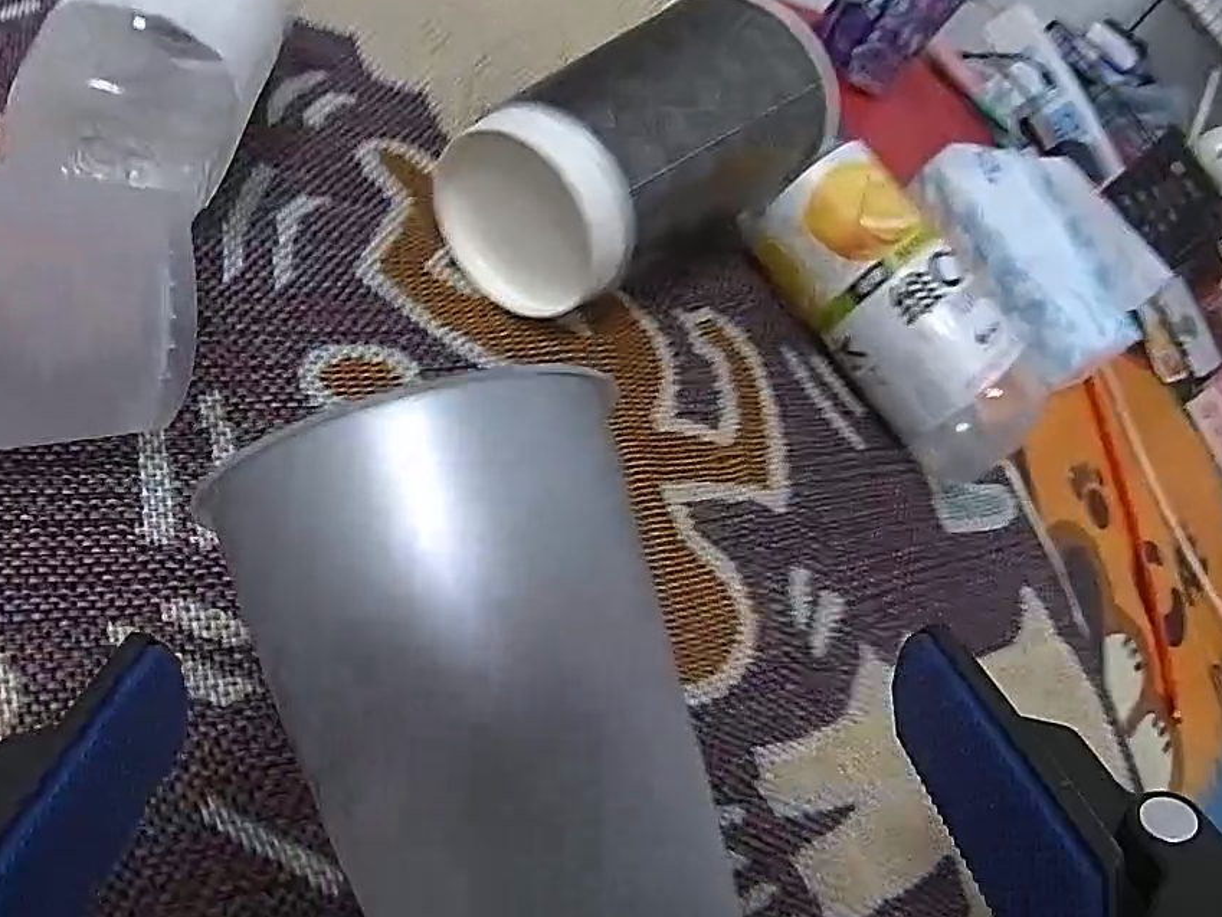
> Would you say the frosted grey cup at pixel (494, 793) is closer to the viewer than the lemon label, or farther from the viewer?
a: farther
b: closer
b
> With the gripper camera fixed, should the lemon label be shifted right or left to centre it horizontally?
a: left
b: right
a
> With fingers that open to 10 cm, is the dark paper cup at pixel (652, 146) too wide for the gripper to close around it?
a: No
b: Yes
a
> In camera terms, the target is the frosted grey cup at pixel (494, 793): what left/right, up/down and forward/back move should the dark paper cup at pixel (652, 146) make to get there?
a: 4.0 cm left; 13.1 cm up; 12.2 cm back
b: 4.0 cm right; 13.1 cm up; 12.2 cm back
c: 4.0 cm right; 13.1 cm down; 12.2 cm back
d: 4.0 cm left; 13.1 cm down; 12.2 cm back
d
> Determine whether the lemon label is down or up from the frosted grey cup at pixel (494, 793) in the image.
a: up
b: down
a
